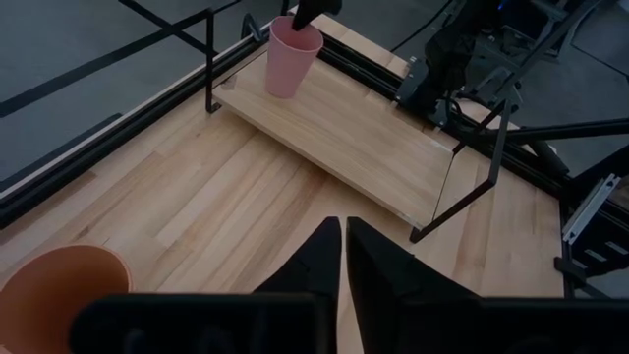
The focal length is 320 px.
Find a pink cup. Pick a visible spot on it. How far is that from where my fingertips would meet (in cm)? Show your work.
Where the fingertips would meet: pixel (346, 236), depth ≈ 11.0 cm
Pink cup: pixel (287, 59), depth ≈ 47.0 cm
Forward = object depth − fingertip depth = 47.0 − 11.0 = 36.0 cm
Right of the fingertips ≈ -5.3 cm
Down from the fingertips ≈ -19.8 cm
Straight-line distance = √(forward² + right² + down²) = √(36.0² + (-5.3)² + (-19.8)²) = 41.4 cm
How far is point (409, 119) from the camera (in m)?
0.682
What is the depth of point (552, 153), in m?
0.709
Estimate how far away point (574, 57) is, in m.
3.802
